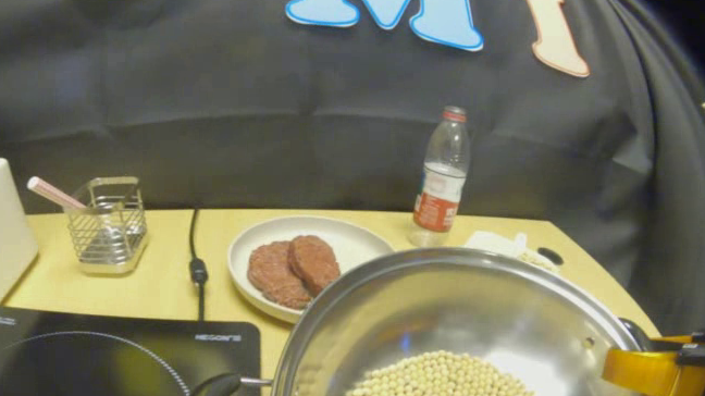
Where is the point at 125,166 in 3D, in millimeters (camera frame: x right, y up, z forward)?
(-357, 72, 476)

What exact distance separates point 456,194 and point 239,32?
417 millimetres

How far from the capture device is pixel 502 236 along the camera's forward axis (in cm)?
60.4

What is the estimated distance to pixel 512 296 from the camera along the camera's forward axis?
0.890 ft

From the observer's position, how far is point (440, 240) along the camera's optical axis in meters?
0.520

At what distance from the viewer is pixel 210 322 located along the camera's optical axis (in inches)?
9.49

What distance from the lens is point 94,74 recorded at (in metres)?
0.400

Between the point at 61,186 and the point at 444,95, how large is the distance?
0.702 m

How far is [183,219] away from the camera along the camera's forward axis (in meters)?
0.502

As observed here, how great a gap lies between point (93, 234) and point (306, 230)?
0.288 m

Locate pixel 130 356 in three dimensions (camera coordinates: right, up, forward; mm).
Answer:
(-152, -126, 183)

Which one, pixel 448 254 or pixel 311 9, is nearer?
pixel 448 254

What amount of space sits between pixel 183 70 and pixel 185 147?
14.4cm

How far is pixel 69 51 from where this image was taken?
0.365 m

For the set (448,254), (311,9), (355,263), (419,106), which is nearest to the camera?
(448,254)

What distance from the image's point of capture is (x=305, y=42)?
0.513 meters

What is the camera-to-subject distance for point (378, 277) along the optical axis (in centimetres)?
22.6

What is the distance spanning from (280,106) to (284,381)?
0.483m

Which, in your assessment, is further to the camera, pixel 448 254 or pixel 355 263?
pixel 355 263

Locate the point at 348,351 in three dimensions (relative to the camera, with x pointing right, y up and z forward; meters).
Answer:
(0.003, -0.111, 0.206)

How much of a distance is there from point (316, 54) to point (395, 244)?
1.166 ft

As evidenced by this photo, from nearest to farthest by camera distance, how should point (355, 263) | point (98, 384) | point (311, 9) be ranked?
point (98, 384), point (355, 263), point (311, 9)

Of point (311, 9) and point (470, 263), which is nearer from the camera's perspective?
point (470, 263)
